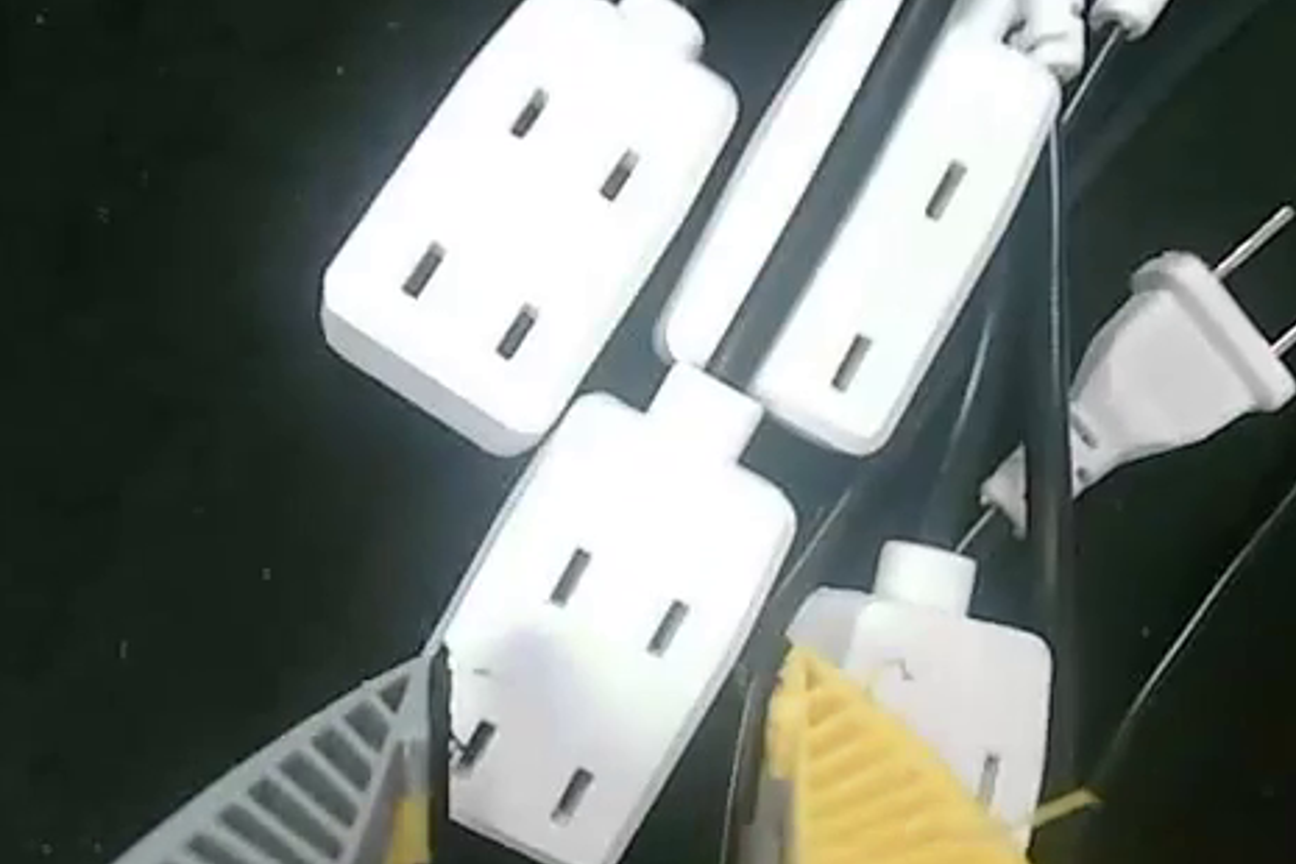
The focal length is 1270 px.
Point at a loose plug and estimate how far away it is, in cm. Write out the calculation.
Position in the image: (1177, 355)
Edge pixels: (1152, 259), (1221, 427)
Span in pixels = sqrt((1221 - 1152)^2 + (427 - 259)^2) = 182 px
Physical span ≈ 2.4 cm
Depth = focal length * physical span / span in pixels = 1270 * 2.4 / 182 = 16.7 cm
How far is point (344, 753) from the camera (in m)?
0.11
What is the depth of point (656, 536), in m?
0.14
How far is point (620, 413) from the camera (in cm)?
14.5
